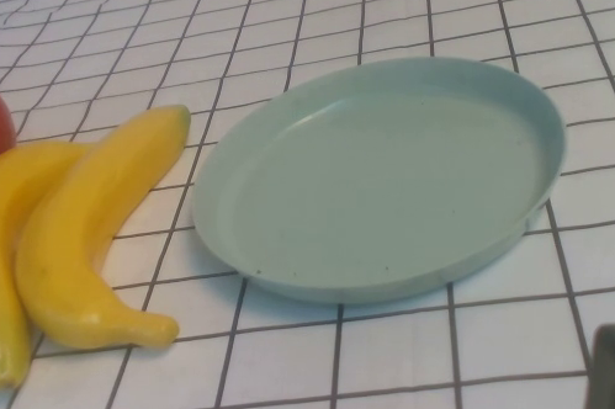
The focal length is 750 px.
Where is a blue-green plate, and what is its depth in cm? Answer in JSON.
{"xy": [388, 178], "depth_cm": 40.6}
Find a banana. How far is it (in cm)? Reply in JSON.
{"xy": [72, 228], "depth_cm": 37.5}
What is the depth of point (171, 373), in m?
0.337
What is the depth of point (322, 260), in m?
0.367
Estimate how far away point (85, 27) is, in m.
0.681
